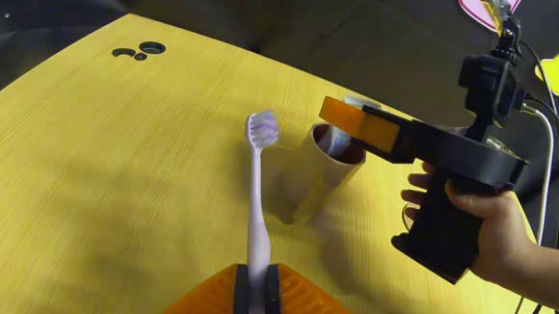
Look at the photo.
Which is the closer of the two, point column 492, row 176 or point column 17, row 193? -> point column 492, row 176
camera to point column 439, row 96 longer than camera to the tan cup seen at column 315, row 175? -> yes
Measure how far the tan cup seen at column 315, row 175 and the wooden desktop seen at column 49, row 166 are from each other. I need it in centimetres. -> 30.8 cm
